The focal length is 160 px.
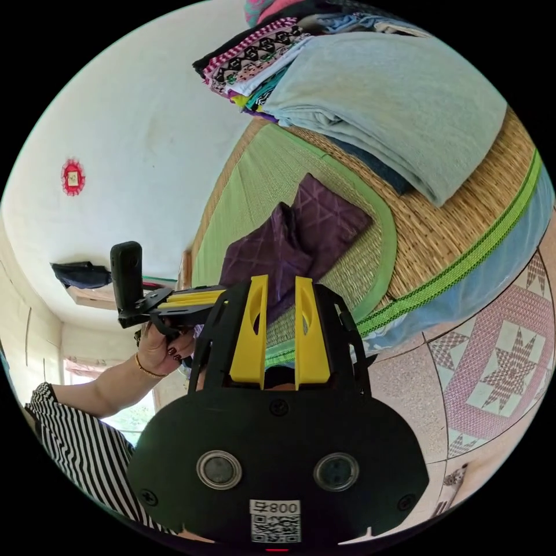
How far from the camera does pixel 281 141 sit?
1.482 ft

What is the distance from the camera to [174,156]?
2.824 ft

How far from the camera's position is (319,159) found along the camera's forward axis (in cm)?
29.9

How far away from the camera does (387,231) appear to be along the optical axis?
18.2 cm

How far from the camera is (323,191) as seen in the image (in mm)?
243

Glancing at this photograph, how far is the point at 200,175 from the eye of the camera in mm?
1074

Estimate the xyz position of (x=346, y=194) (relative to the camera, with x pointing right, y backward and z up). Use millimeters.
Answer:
(121, -241, 154)

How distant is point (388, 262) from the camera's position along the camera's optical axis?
17.8 cm

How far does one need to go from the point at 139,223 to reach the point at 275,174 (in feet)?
5.213

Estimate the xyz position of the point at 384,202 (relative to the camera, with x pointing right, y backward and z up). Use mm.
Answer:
(156, -184, 116)

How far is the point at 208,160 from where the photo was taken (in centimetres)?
98.8

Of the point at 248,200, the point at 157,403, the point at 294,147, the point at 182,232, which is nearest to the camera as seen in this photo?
the point at 294,147

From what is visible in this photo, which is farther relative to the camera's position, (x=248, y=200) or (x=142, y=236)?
(x=142, y=236)

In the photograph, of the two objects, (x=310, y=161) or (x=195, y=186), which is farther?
(x=195, y=186)

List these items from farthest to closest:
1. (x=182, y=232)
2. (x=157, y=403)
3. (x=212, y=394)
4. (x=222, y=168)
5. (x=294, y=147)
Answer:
(x=157, y=403) → (x=182, y=232) → (x=222, y=168) → (x=294, y=147) → (x=212, y=394)

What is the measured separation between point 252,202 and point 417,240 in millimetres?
553

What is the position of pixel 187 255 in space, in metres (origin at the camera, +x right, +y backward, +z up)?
(-1.012, -1.690, 0.330)

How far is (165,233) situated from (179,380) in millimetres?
3498

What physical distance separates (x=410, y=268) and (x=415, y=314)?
0.056m

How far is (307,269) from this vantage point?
10.44 inches

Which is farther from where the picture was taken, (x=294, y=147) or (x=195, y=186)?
(x=195, y=186)

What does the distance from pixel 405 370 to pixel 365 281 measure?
86.1cm

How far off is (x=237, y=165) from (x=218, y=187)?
35.2 cm
